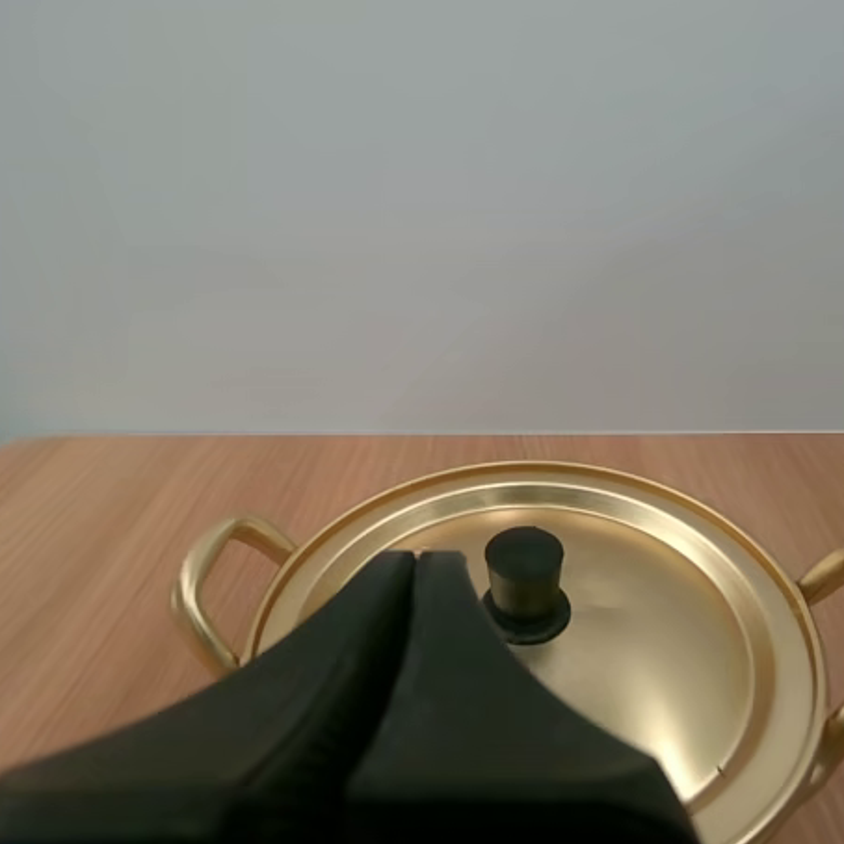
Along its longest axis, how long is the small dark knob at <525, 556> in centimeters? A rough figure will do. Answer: 3 cm.
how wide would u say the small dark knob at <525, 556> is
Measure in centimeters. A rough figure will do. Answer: 2 cm.
